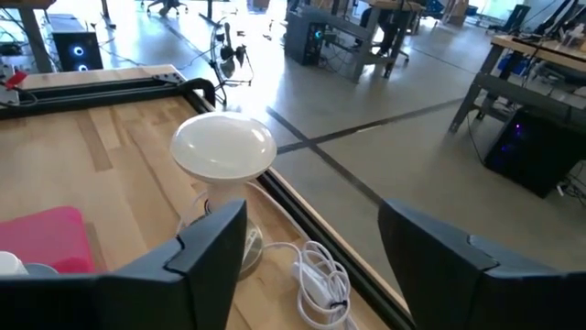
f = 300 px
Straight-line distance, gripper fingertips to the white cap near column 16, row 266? 161mm, roughly.
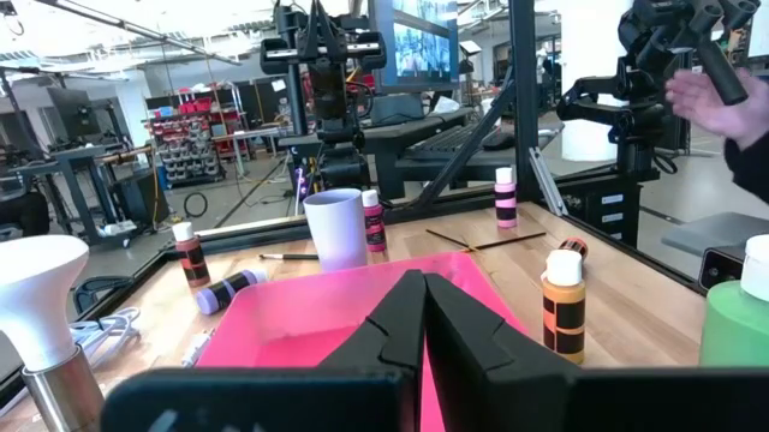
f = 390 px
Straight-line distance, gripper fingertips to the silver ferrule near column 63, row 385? 350mm, roughly.
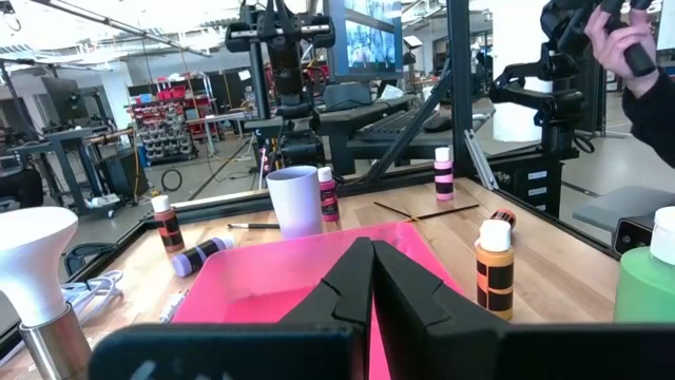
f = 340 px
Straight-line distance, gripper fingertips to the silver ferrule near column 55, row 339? 351mm, roughly.
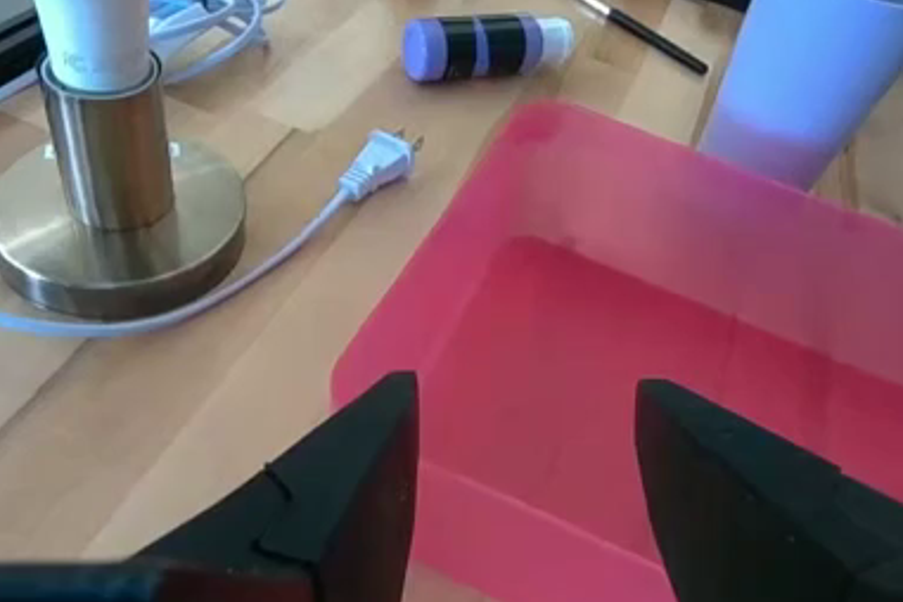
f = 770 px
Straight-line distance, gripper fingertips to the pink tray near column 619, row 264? 251mm, roughly.
